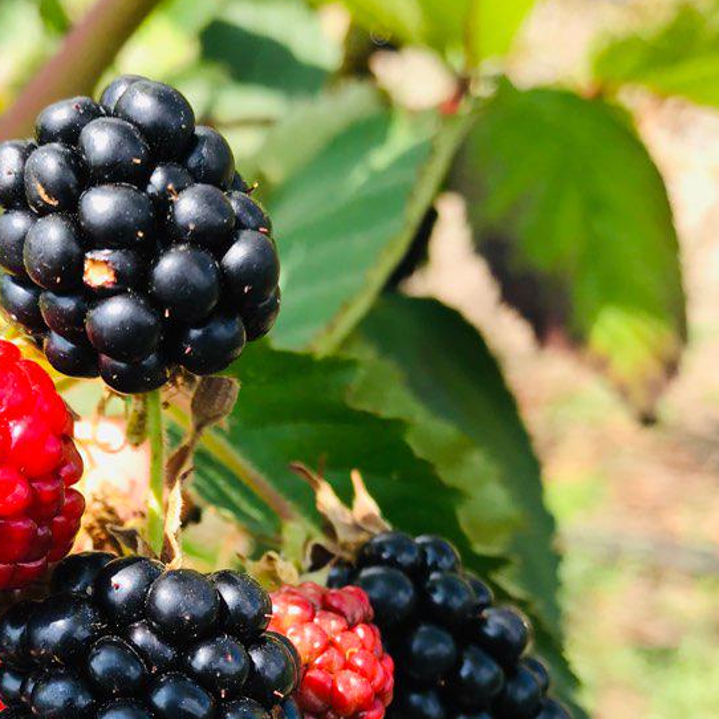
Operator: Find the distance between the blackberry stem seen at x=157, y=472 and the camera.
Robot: 0.121 m
